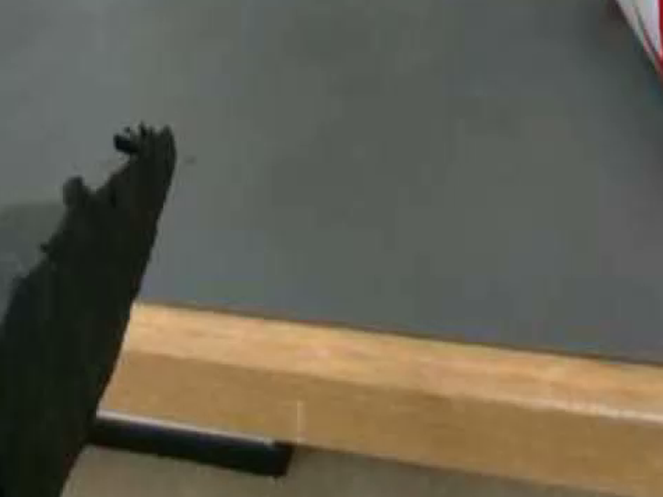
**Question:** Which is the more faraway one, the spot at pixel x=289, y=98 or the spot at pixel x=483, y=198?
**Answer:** the spot at pixel x=289, y=98

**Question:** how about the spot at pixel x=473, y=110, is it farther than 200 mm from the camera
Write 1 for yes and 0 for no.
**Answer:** 1

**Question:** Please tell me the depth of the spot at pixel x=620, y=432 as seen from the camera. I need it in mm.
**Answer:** 179 mm

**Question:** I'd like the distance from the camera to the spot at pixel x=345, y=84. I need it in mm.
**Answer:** 347 mm

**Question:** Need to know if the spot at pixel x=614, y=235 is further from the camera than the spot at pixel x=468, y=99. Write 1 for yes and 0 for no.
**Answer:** 0

